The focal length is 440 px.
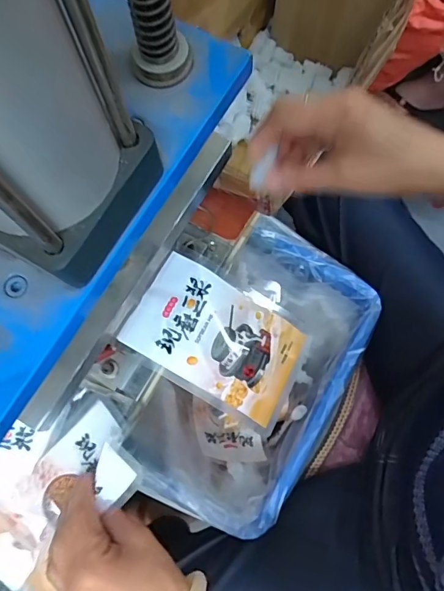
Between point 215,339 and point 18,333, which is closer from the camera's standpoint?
point 18,333

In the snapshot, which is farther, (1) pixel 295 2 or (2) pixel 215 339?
(1) pixel 295 2

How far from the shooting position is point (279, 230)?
2.025 feet

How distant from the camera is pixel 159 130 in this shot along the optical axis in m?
0.227

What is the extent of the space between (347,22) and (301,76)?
0.064m

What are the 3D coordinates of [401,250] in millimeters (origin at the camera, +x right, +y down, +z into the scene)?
(239, -61, 592)

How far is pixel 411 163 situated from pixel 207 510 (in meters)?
0.435

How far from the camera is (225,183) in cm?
43.7

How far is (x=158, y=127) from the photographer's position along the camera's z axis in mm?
228

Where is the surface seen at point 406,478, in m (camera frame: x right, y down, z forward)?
(0.166, 0.165, 0.400)

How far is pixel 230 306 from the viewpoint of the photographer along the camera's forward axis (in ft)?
1.296

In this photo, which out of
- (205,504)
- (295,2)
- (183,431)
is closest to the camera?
(295,2)

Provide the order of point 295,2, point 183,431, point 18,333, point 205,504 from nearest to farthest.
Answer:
1. point 18,333
2. point 295,2
3. point 205,504
4. point 183,431

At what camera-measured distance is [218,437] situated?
0.595m

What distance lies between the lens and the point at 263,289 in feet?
2.075

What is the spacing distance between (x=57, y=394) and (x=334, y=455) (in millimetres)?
447

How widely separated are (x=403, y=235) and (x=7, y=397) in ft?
1.769

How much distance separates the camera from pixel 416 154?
0.945 ft

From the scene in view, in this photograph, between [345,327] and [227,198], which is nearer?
[227,198]

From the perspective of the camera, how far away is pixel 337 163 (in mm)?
301

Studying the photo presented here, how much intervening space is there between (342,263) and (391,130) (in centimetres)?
32.2

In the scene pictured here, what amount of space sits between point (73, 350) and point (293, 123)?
0.211 m

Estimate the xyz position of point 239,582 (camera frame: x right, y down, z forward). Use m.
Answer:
(0.020, 0.334, 0.515)
